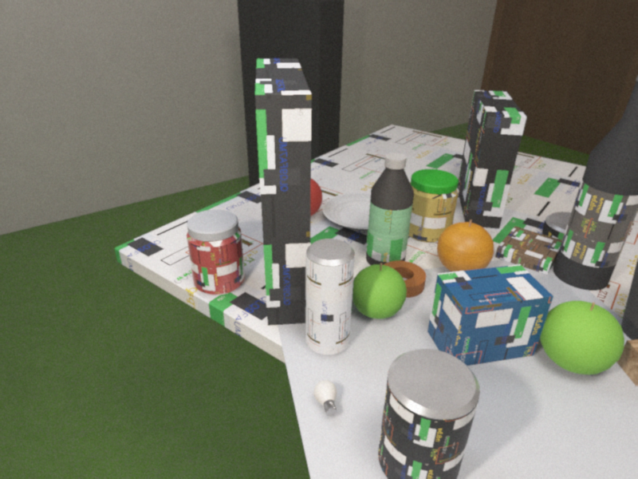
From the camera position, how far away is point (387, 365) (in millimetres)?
539

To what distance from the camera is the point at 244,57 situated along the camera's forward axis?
2.20 meters

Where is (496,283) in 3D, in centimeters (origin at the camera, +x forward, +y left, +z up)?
(52.8, -20.2, -4.9)

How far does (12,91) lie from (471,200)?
7.689ft

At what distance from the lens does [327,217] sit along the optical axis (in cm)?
81.9

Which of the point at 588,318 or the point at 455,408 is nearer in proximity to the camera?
the point at 455,408

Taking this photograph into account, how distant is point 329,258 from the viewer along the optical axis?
0.49 metres

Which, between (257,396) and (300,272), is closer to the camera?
(300,272)

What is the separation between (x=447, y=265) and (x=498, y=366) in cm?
18.0

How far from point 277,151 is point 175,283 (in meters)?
0.30

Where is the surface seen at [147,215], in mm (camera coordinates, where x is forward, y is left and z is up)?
(2678, 987, 136)

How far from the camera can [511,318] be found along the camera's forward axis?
1.684ft

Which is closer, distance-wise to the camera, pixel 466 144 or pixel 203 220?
pixel 203 220

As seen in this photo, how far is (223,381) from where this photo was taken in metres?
1.62

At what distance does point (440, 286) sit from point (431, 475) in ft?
0.70

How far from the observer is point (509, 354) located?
1.783 feet

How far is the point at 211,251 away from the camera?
606mm
